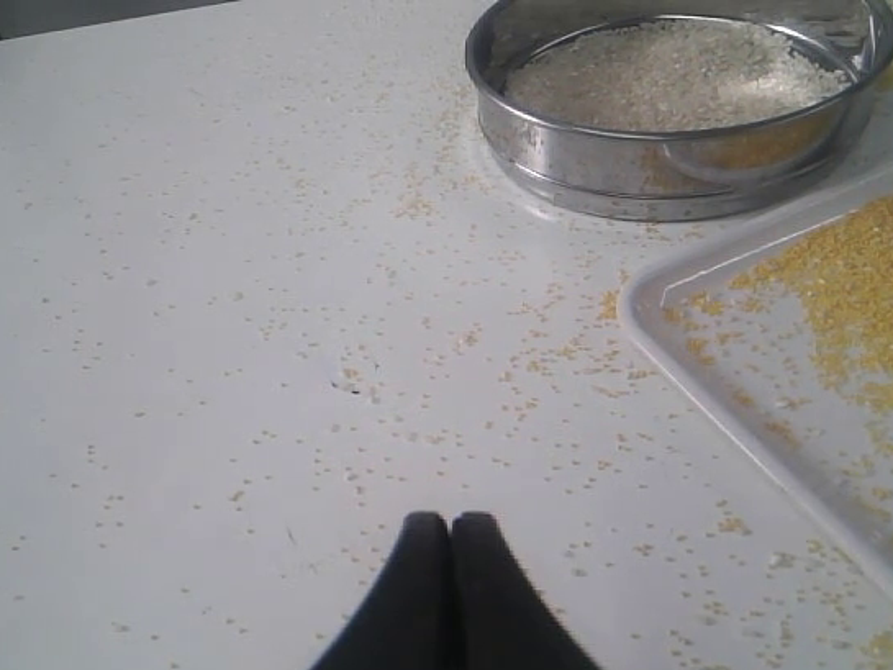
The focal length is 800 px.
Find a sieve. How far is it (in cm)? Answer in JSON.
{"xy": [684, 99], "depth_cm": 42.9}
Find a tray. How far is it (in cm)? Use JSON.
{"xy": [767, 411], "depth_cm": 28.7}
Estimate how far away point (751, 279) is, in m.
0.335
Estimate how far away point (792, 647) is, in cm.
23.1
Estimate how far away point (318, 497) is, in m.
0.290
